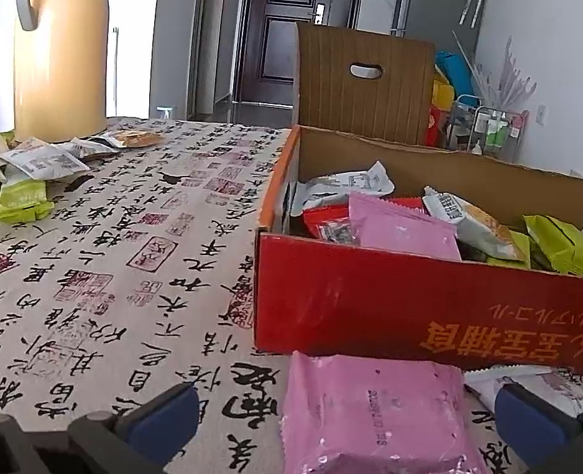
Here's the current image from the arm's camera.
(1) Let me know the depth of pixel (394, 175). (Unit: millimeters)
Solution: 417
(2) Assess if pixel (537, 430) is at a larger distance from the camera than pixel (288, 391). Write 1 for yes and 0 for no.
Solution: 0
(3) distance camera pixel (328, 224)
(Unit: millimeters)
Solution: 341
